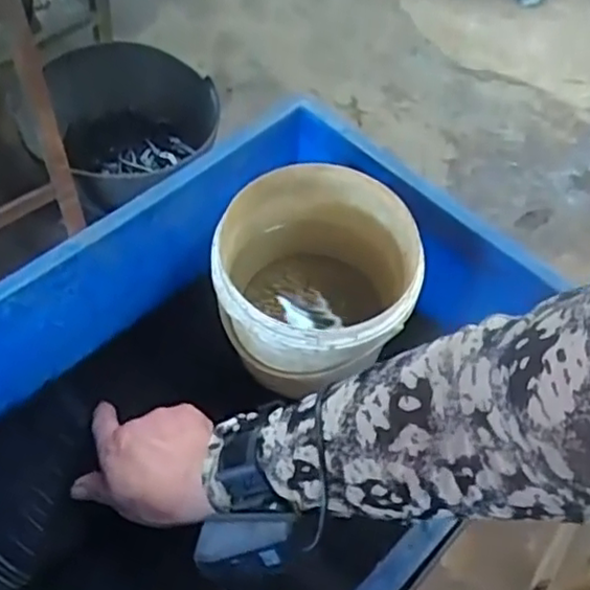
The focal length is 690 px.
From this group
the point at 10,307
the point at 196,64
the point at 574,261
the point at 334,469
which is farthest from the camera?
the point at 196,64

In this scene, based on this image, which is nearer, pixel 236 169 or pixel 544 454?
pixel 544 454

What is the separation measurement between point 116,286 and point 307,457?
28.1cm

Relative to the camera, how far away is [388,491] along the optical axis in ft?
1.160

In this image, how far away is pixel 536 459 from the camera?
267mm

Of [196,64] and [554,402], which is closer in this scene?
[554,402]

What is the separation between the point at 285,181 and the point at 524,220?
1311mm

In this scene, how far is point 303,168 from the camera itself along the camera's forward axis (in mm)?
550

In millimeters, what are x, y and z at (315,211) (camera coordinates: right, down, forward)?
(18, -72, 593)

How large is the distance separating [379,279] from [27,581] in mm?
369

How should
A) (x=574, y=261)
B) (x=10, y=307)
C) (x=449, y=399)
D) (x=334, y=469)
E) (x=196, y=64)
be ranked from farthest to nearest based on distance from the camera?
(x=196, y=64) > (x=574, y=261) > (x=10, y=307) > (x=334, y=469) > (x=449, y=399)

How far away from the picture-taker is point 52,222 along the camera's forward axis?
1449mm

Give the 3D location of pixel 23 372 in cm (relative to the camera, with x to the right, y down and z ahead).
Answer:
(-22.0, 6.3, 56.9)

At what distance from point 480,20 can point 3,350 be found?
2119mm

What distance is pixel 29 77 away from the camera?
1042mm

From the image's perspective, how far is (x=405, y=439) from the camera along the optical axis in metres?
0.336

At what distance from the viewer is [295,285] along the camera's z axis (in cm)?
64.0

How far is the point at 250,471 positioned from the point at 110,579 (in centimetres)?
19.5

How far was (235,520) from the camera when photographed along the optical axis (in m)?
0.412

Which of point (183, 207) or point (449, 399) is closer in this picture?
point (449, 399)

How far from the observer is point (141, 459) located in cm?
49.6

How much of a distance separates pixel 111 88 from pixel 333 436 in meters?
1.388

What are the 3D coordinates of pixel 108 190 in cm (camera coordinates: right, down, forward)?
(-36.7, -20.5, 136.0)
